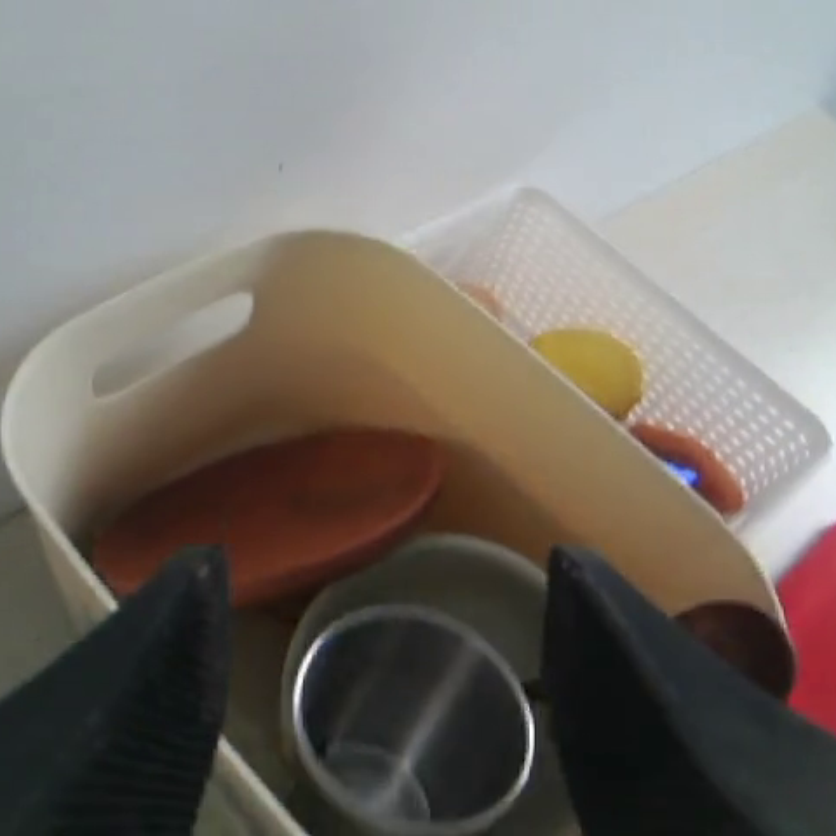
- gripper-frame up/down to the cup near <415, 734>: 17.0 centimetres down
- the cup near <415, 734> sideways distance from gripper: 1.0 centimetres to the right
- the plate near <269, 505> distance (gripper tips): 24.5 centimetres
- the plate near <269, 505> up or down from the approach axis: down
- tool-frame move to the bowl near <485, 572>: 3.8 centimetres to the right, 12.0 centimetres down, 19.2 centimetres forward
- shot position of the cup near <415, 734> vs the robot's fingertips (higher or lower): lower
